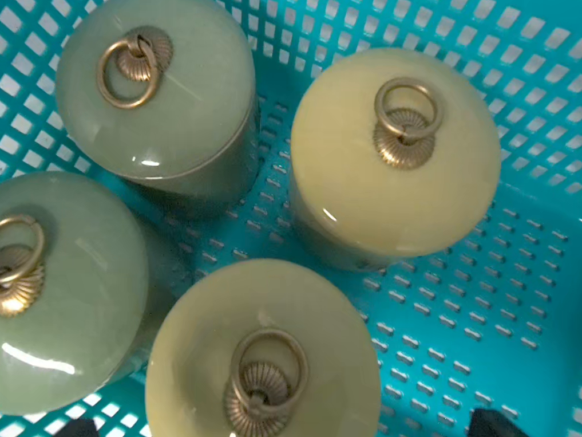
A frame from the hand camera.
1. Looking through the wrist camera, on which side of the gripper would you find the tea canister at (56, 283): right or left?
left
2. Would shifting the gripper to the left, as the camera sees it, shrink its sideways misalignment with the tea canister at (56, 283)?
yes
